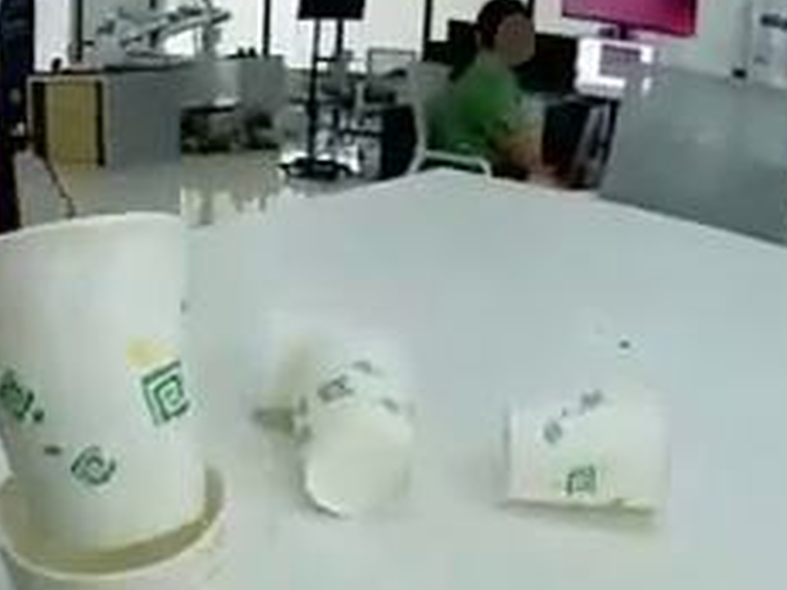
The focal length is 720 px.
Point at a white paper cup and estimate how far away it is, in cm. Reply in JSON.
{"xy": [591, 448], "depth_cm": 33.9}
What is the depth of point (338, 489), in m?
0.351
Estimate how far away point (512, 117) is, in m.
2.451
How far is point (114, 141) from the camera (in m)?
4.708
